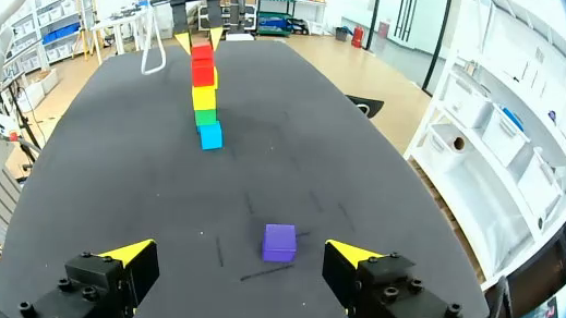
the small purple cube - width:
0.031 m
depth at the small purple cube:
0.212 m
